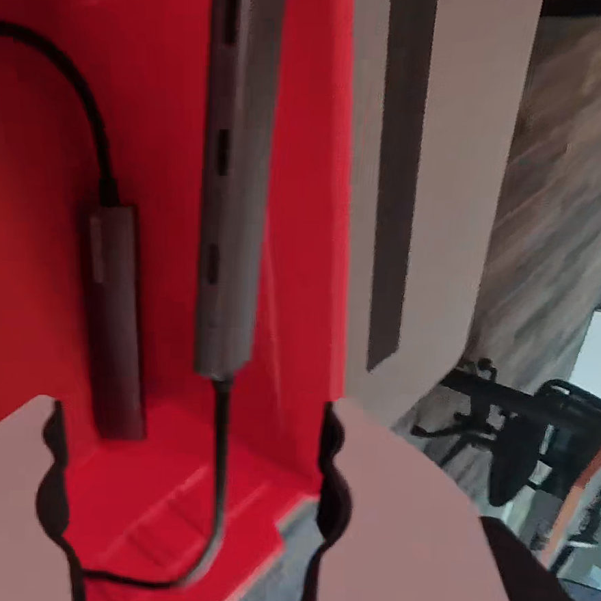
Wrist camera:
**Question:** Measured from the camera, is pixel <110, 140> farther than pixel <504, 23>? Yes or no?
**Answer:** no

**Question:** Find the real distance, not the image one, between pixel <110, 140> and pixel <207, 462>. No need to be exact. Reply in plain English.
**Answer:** The distance is about 5 inches.

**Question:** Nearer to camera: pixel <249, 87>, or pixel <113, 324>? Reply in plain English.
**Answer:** Pixel <249, 87> is closest.

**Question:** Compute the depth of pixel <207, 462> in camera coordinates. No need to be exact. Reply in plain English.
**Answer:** Approximately 9 inches.

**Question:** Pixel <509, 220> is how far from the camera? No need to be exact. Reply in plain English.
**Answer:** It's roughly 108 inches from the lens.

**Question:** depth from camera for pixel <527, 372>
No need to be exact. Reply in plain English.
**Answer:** It's about 158 inches away.

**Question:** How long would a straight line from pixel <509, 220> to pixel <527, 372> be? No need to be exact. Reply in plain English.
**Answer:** Approximately 65 inches.

